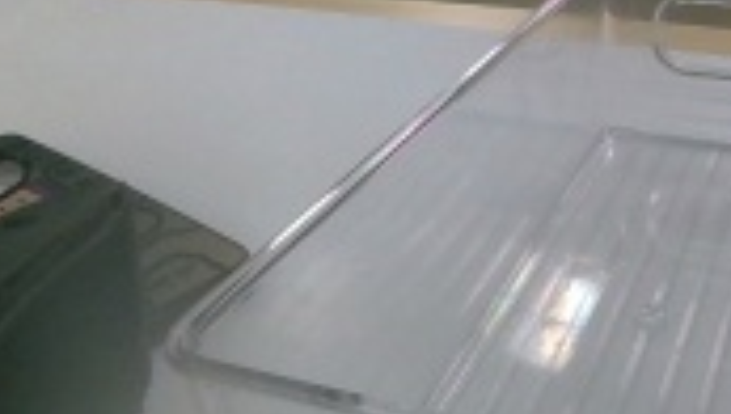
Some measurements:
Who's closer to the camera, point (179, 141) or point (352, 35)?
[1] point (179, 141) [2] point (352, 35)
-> 1
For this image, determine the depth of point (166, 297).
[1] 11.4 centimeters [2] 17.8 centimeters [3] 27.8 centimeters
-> 3
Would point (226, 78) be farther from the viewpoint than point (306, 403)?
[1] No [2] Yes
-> 2
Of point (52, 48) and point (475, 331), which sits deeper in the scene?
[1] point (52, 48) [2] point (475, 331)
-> 1
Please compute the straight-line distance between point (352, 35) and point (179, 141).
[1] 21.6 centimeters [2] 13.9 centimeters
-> 2
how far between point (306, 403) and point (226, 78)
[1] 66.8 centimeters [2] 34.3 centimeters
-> 2
